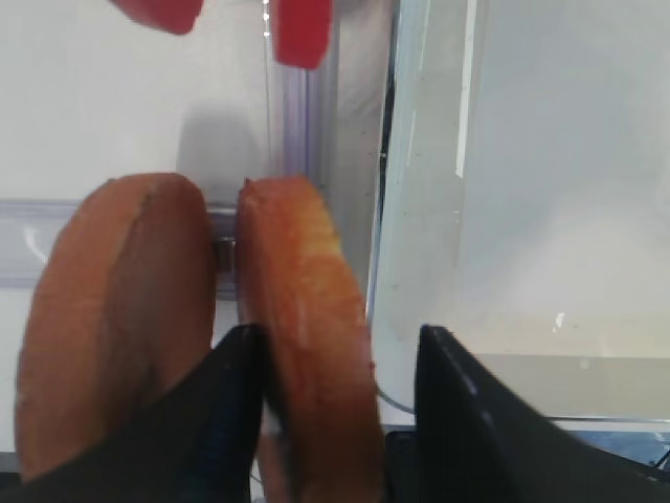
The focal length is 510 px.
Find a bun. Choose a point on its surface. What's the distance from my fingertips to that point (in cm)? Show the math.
Where the fingertips would meet: at (340, 346), depth ≈ 12.1 cm
Bun: at (308, 325), depth ≈ 9.2 cm
Forward = object depth − fingertip depth = 9.2 − 12.1 = -2.9 cm
Right of the fingertips ≈ -0.6 cm
Down from the fingertips ≈ -1.0 cm
Total distance = √(forward² + right² + down²) = √((-2.9)² + (-0.6)² + (-1.0)²) = 3.1 cm
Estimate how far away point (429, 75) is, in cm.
15.6
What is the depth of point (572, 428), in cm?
22.8
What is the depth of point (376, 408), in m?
0.093
